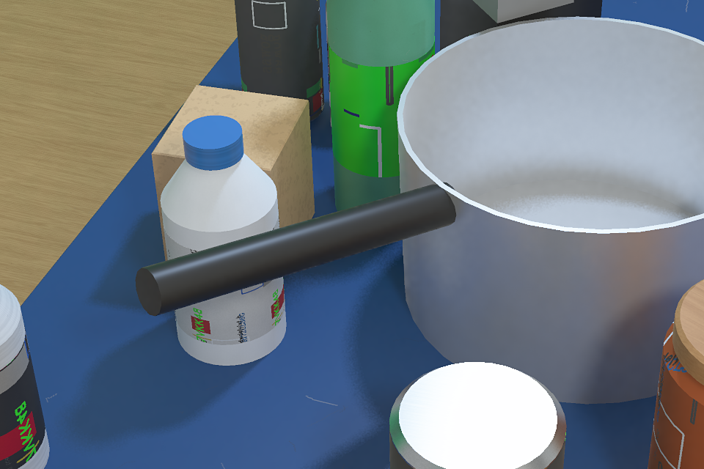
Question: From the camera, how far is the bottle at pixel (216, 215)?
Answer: 79.2cm

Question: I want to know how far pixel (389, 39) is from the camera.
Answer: 85.6cm

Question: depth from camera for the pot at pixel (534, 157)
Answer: 95.5cm

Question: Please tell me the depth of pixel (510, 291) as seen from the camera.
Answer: 78.4cm

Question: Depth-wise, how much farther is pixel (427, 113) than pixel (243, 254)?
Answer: 17.5cm

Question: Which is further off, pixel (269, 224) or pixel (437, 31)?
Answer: pixel (437, 31)

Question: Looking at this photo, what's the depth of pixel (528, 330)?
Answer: 79.5cm

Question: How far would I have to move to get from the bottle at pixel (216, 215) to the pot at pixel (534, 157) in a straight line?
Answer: 24.4cm

